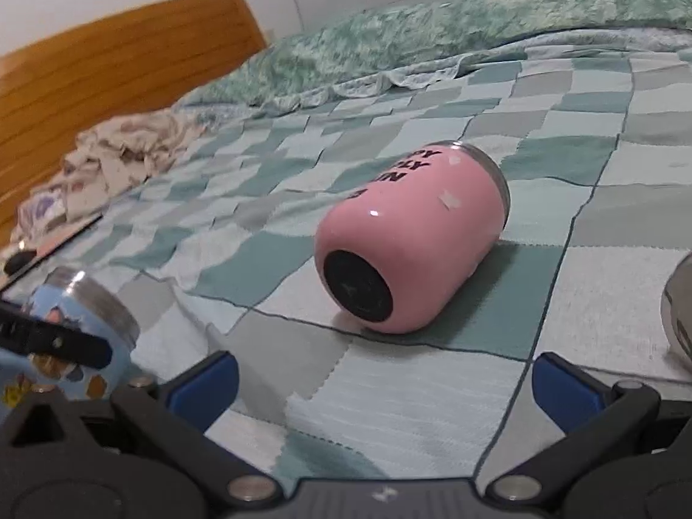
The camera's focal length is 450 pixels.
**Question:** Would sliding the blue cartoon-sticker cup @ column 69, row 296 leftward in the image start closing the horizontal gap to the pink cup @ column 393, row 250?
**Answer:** no

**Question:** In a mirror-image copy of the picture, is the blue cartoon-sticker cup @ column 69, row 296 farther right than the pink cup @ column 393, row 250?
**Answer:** yes

